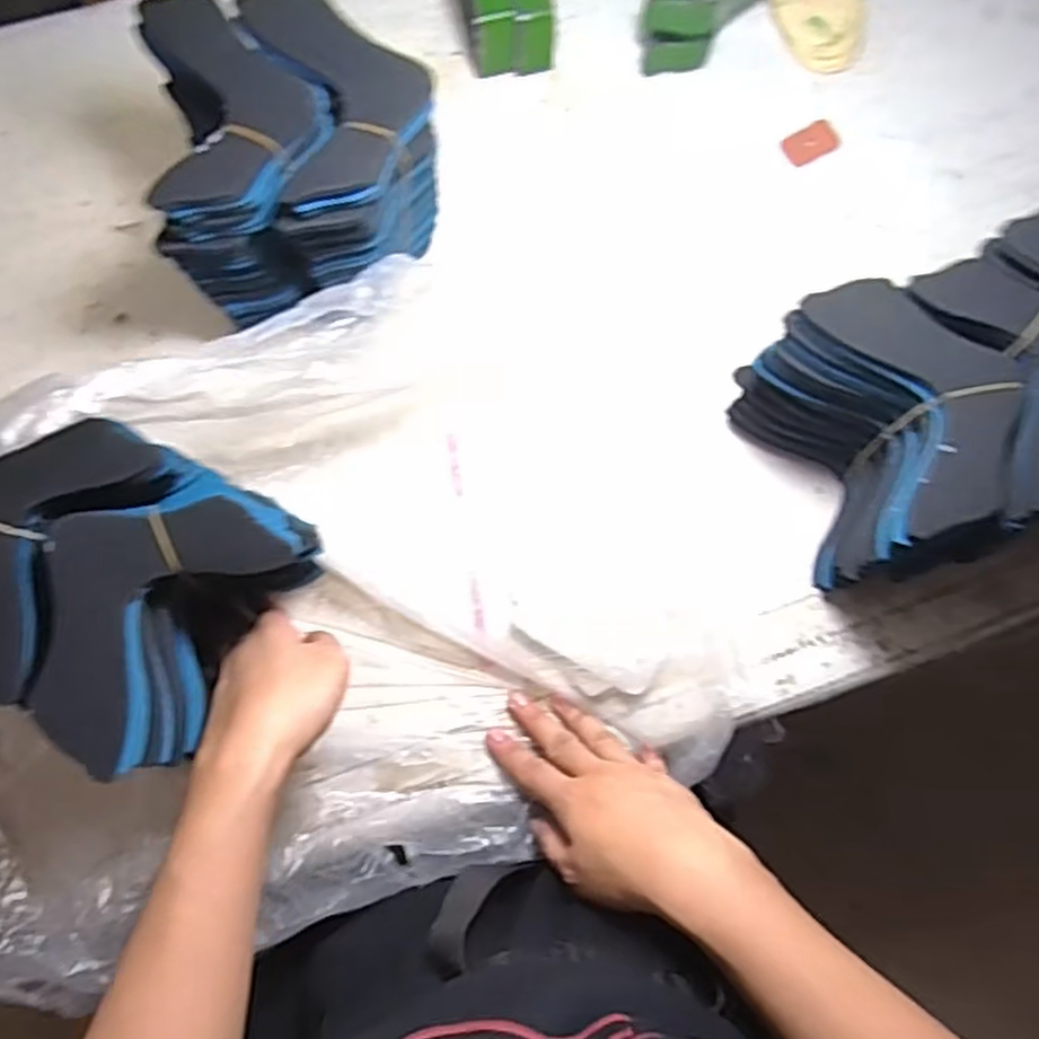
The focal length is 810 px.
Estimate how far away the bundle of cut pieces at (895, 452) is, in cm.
52.5
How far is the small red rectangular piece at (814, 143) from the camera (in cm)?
67.5
